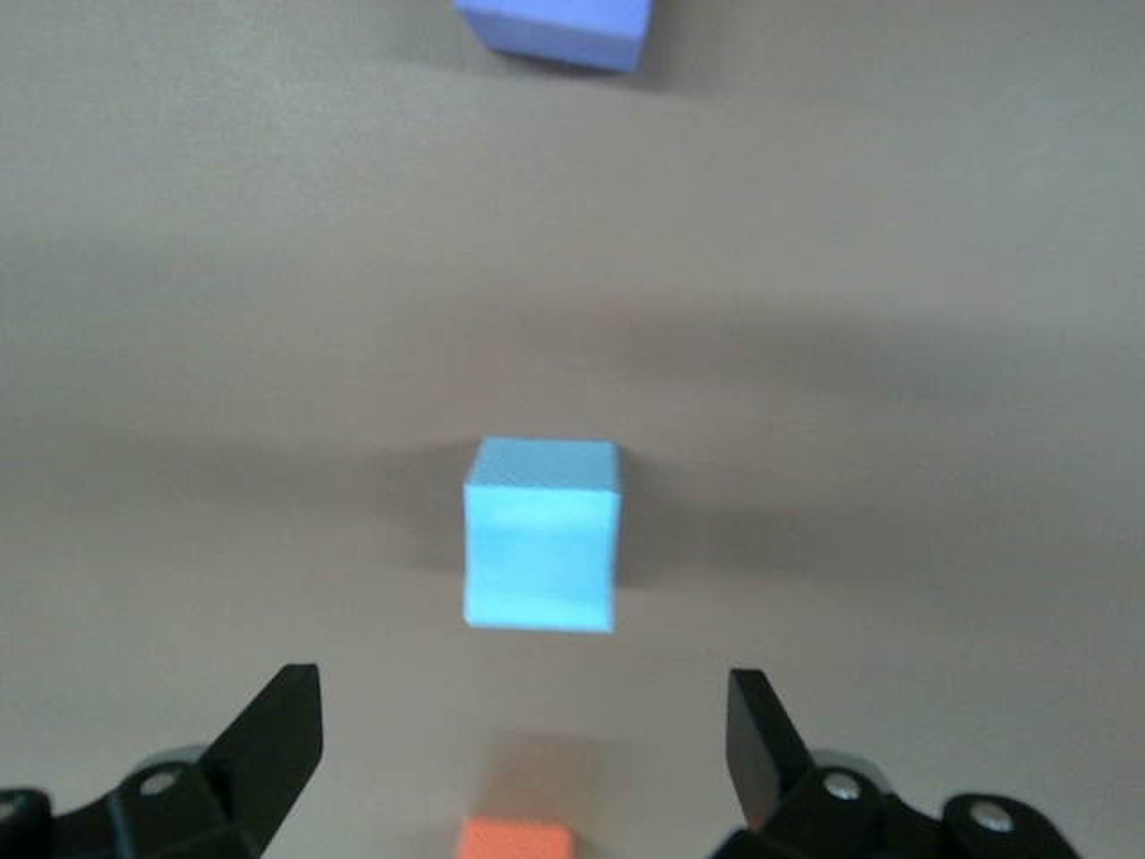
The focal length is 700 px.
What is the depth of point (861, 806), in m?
0.100
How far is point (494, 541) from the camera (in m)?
0.268
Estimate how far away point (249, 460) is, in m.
0.328
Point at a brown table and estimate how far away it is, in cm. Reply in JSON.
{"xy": [932, 358], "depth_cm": 30.8}
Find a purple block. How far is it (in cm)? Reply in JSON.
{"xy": [557, 29], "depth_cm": 22.5}
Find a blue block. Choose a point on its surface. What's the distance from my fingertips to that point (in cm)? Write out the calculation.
Where the fingertips would meet: at (531, 684), depth: about 16.4 cm
Blue block: at (541, 534), depth: about 26.7 cm
Ahead = object depth - fingertip depth = 26.7 - 16.4 = 10.3 cm
Right of the fingertips: about -0.3 cm
Down from the fingertips: about -2.1 cm
Total distance = sqrt(ahead^2 + right^2 + down^2) = sqrt(10.3^2 + (-0.3)^2 + (-2.1)^2) = 10.5 cm
